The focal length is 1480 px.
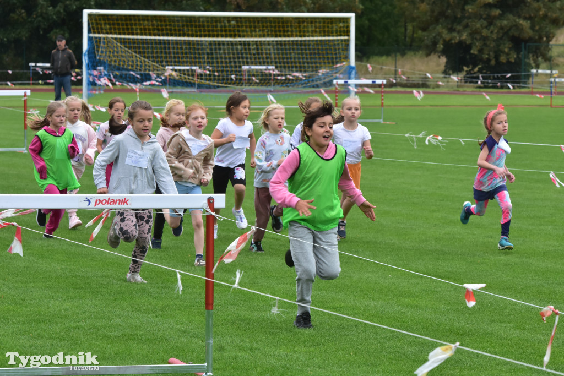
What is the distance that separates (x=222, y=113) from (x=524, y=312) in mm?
35893

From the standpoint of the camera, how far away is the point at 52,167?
16047mm

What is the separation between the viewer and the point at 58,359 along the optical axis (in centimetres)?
911

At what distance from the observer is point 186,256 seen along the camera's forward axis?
1509 centimetres

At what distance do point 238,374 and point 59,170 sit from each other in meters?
7.62

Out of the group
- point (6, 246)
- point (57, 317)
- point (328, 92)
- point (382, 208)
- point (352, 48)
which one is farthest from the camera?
point (328, 92)

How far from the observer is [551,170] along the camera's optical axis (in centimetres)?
2739

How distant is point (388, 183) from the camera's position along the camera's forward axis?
25.4 meters

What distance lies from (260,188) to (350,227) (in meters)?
3.35

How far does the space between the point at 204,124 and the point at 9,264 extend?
2.35 meters

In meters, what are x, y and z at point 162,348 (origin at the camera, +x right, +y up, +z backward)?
(-0.78, -1.05, -9.70)

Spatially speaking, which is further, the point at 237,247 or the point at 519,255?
the point at 519,255

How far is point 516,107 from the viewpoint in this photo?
6244 centimetres

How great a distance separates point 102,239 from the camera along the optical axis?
16.6 m

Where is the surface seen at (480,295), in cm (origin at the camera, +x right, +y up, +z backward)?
(169, -92, -1263)

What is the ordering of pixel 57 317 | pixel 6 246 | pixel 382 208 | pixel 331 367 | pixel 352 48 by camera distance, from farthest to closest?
1. pixel 352 48
2. pixel 382 208
3. pixel 6 246
4. pixel 57 317
5. pixel 331 367

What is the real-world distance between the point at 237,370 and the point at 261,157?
21.9 ft

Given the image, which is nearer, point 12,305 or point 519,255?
point 12,305

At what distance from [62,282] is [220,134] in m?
3.86

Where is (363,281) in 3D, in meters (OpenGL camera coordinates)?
(0.73, -0.85, -13.37)

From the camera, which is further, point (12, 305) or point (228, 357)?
point (12, 305)

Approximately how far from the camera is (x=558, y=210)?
818 inches

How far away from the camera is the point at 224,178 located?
16609 millimetres
